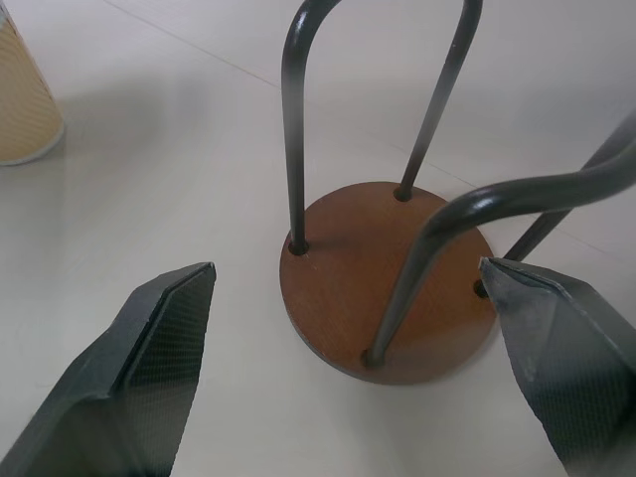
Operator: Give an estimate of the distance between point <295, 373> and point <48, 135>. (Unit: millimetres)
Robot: Straight line: 203 mm.
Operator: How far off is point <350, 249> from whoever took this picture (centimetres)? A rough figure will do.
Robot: I'd say 20 cm.
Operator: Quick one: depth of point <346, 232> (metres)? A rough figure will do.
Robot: It's roughly 0.21 m from the lens.
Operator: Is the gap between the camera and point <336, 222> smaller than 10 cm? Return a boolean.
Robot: False
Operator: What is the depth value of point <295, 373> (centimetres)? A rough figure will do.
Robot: Point <295, 373> sits about 17 cm away.
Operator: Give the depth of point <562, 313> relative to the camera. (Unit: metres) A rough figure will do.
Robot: Somewhere near 0.07 m.
